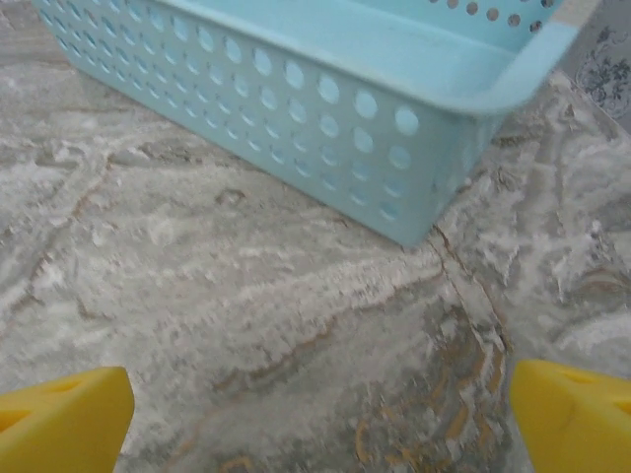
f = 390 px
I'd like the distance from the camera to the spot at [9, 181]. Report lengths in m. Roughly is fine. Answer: ~0.20 m
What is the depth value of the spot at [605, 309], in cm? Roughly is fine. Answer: ~16 cm
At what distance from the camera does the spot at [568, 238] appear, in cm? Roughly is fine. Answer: ~18 cm
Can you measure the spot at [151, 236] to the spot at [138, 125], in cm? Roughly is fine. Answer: ~9 cm
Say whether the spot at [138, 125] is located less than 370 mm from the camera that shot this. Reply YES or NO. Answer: YES
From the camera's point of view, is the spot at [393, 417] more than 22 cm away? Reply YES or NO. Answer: NO
